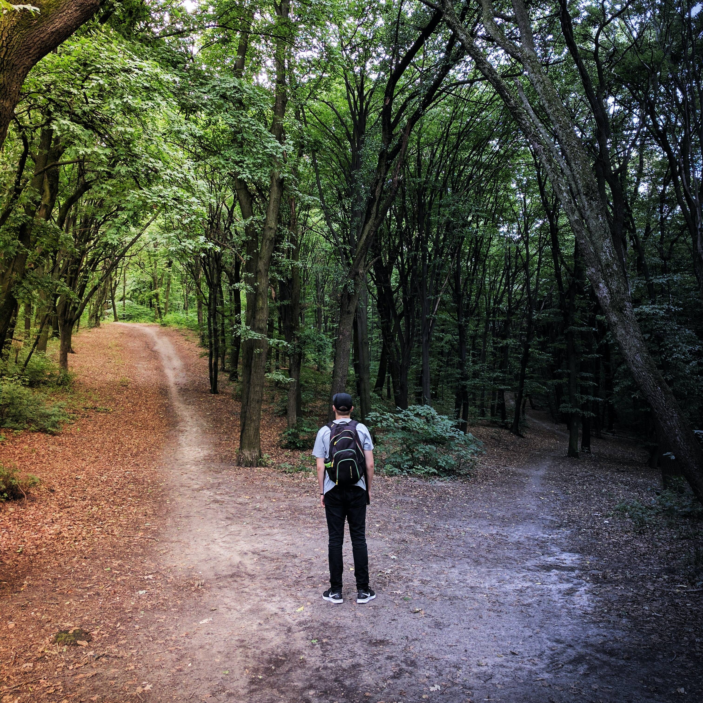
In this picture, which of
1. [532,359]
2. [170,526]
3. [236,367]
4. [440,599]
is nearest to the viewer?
[440,599]

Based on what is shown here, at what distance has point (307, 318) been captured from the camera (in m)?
27.8

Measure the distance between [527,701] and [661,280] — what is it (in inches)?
450

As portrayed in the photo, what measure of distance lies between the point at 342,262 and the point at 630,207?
11380 mm

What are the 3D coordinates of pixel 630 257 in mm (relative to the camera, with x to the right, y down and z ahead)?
(11406, -3830, 17359)

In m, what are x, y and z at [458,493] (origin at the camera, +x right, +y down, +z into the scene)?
(2.51, 3.36, 10.00)

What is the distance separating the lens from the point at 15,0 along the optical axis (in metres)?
3.54

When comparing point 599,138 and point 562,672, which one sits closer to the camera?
point 562,672

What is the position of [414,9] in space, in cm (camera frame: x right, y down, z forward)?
(172, -929, 1151)

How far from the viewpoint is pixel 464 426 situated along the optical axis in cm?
1895

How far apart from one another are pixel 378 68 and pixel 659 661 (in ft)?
47.7

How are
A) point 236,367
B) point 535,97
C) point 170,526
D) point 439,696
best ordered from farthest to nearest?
point 236,367 > point 535,97 > point 170,526 > point 439,696

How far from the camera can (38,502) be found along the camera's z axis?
22.3 ft

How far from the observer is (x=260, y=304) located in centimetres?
1141

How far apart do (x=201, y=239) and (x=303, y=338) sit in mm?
7559

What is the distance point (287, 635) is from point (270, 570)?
1466mm

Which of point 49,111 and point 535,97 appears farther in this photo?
point 535,97

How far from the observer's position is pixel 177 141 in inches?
346

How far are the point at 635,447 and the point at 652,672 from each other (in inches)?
987

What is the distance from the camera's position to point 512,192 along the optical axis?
19.3 meters

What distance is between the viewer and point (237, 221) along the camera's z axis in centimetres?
1650

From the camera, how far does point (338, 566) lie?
167 inches

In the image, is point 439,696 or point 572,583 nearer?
point 439,696
